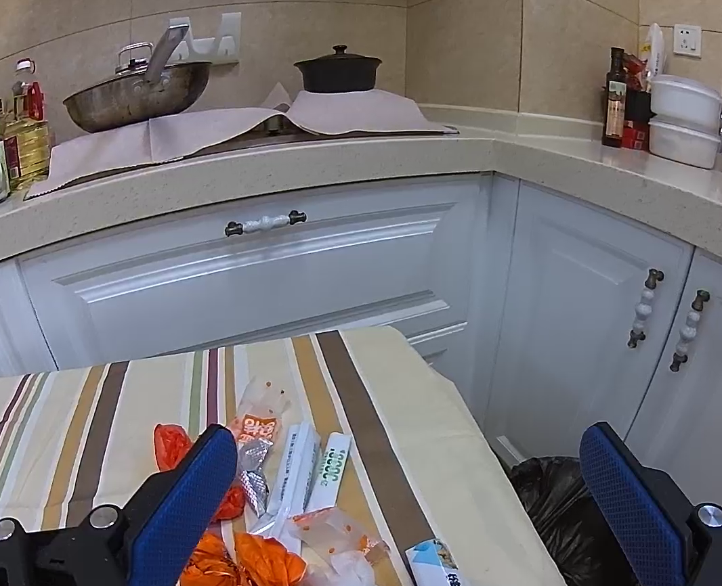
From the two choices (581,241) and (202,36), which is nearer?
(581,241)

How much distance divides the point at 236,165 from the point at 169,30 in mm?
217

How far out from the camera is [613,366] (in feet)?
1.826

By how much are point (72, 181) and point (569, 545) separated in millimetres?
961

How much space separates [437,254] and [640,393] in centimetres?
43.3

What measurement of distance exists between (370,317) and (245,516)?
1.641 feet

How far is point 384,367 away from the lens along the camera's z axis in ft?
1.556

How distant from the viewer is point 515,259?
741mm

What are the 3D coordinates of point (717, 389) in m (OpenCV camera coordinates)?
(0.458, 0.122, 0.384)

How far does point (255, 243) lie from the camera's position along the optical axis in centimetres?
61.7

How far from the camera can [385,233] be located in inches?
27.67

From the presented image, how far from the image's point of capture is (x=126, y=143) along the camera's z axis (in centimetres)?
60.2

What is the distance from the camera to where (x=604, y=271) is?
547 millimetres

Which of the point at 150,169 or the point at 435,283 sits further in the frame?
the point at 435,283

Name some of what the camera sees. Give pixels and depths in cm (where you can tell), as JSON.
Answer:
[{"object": "clear snack wrapper", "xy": [260, 417]}, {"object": "wok", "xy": [138, 92], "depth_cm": 59.1}, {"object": "black pot", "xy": [338, 72], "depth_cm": 78.3}, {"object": "striped tablecloth", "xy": [36, 437]}]

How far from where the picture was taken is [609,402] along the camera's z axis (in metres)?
0.574

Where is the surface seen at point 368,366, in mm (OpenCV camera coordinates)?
(8, 84, 476)

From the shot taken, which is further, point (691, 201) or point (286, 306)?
point (286, 306)
